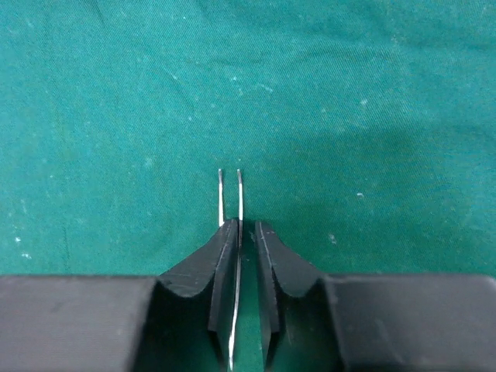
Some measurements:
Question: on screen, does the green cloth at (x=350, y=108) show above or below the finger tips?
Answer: above

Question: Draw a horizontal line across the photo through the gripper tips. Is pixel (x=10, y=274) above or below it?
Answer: below

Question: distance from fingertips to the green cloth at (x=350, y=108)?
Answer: 7.4 cm

